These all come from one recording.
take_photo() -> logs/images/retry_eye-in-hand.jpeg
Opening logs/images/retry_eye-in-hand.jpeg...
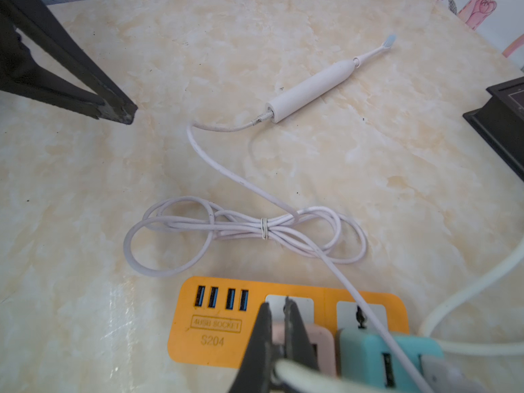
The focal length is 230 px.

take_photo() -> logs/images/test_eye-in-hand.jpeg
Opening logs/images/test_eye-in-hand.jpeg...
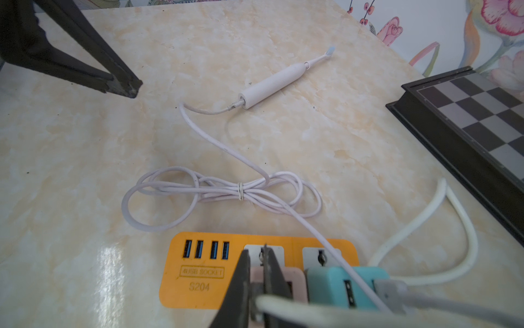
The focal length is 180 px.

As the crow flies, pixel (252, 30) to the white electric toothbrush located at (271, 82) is 0.187 metres.
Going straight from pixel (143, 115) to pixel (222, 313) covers 0.264 metres.
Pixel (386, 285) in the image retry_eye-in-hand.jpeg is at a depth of 0.184 metres.
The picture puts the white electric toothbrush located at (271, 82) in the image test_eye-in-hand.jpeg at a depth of 0.283 metres.
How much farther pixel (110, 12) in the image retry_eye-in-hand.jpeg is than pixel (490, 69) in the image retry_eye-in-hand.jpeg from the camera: 0.108 metres.
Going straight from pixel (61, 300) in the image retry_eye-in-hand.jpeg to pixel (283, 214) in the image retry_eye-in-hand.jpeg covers 0.194 metres.
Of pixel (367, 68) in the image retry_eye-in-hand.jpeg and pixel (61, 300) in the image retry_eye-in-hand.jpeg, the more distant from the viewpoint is pixel (367, 68) in the image retry_eye-in-hand.jpeg.
